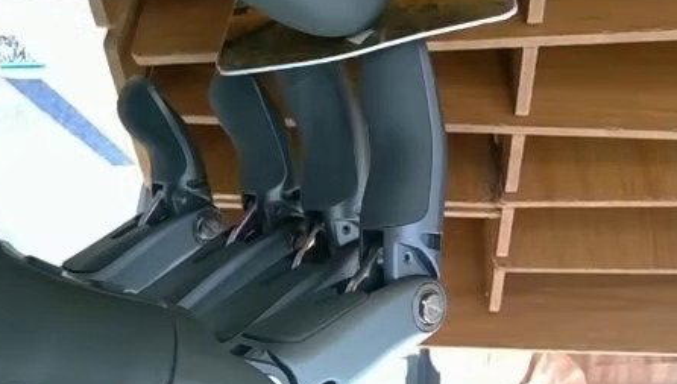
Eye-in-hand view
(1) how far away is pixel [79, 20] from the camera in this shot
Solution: 25.2 cm.
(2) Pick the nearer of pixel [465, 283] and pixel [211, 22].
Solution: Pixel [211, 22].
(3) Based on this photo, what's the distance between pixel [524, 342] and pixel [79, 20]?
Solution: 20.0 cm.
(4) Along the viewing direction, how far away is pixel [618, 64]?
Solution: 16.7 cm.
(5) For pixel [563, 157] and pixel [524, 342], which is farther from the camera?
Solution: Pixel [524, 342].
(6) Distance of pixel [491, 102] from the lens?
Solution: 16.5 cm.
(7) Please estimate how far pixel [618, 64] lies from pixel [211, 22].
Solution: 10.6 cm.
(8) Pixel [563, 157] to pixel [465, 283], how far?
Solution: 6.0 cm.
